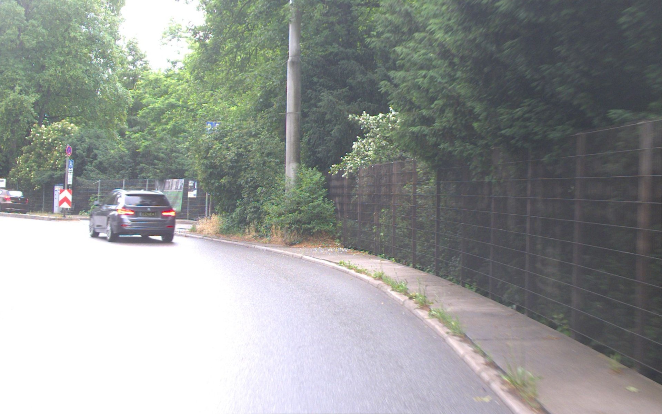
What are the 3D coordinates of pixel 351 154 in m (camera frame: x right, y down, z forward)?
(0.59, -1.26, 30.79)

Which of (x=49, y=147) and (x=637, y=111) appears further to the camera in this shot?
(x=49, y=147)

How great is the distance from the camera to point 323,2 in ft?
108

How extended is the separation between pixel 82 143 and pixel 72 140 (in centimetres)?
115

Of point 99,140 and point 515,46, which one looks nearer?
point 515,46

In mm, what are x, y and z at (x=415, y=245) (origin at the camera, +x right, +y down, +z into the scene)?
(1804, 888, 24588)

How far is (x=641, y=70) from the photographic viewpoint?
10404 mm

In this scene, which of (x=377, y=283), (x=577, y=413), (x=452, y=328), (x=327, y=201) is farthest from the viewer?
(x=327, y=201)

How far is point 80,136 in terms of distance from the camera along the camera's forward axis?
6688 cm

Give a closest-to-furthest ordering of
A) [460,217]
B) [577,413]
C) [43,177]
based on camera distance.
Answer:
1. [577,413]
2. [460,217]
3. [43,177]

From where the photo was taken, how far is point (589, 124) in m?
11.4

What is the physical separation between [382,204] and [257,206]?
973 centimetres

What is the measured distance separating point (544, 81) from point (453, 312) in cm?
306

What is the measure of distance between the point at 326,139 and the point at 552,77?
20138 millimetres

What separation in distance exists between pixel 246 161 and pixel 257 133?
3.36ft

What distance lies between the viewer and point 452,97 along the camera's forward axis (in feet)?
49.0

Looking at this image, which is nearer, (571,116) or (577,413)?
(577,413)

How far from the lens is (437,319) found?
42.4ft

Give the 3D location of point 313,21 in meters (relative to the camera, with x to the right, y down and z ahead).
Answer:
(-0.42, -5.11, 33.52)

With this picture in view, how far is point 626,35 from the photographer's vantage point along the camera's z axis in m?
10.0

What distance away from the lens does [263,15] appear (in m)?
34.5

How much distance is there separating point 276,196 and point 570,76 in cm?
2369

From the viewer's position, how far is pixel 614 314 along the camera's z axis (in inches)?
481
